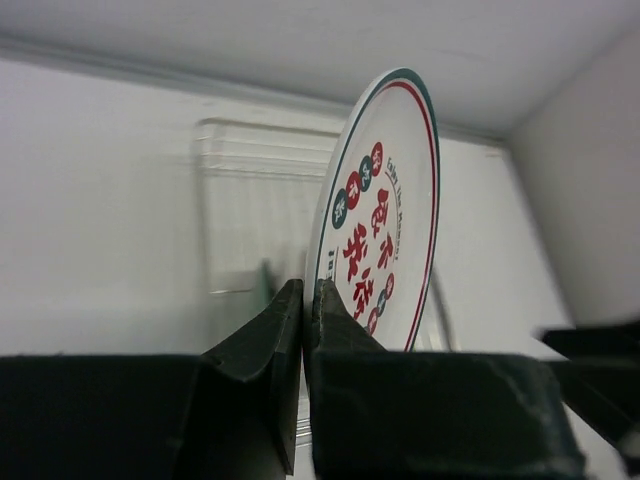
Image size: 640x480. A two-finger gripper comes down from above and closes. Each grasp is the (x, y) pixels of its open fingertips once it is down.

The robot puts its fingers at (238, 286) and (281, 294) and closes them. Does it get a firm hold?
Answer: Yes

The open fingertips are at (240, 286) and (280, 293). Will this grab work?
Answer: Yes

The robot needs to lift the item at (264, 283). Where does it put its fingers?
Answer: [[245, 290], [274, 292]]

